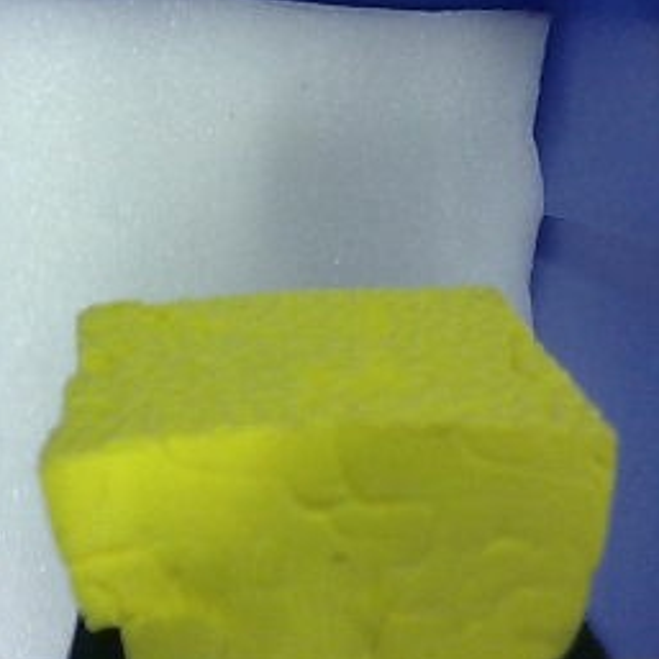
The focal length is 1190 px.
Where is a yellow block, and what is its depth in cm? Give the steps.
Position in the image: (326, 501)
Edges: (60, 542), (601, 542)
Apparent size = 601 - 60 = 541 px
Real size ≈ 5.8 cm
Distance from the camera = focal length * real size / apparent size = 1190 * 5.8 / 541 = 12.8 cm
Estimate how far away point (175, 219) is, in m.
0.30
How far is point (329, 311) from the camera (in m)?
0.15
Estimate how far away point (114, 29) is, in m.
0.30
